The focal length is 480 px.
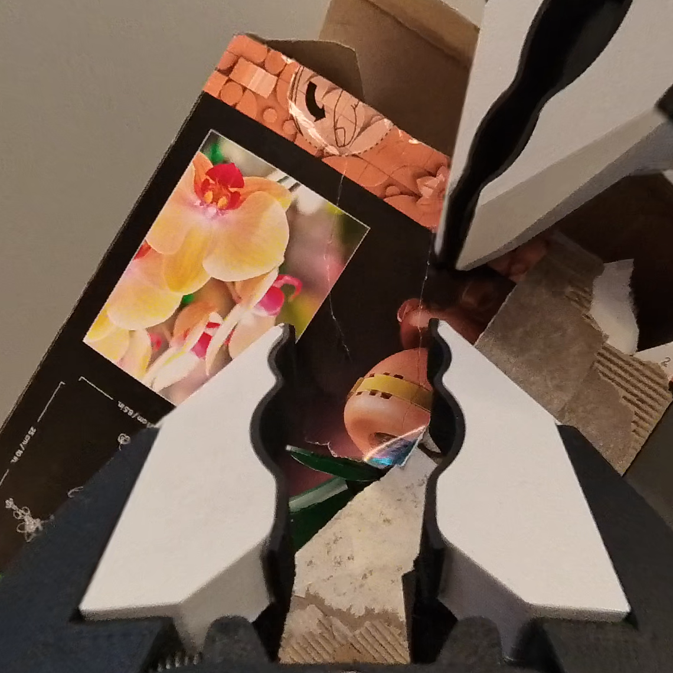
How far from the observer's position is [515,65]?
0.119 meters

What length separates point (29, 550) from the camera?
0.071 meters

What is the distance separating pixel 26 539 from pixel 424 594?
0.451 feet

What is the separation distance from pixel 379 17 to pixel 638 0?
0.343 ft

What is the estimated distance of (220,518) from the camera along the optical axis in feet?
0.245

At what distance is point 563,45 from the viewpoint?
120mm

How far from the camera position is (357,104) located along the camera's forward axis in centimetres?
16.4

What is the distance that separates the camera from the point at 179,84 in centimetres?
24.0

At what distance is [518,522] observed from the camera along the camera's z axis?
7.0 cm

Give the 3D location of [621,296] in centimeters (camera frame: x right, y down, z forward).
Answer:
(9.3, -1.2, 14.8)

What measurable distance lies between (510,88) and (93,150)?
20.1 centimetres

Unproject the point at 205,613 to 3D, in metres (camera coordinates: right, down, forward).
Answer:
(-0.017, 0.038, 0.063)

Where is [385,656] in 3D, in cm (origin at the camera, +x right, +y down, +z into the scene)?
(1.7, 10.5, 14.6)

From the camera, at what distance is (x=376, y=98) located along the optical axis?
0.186m

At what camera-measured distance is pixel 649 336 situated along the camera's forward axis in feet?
0.523
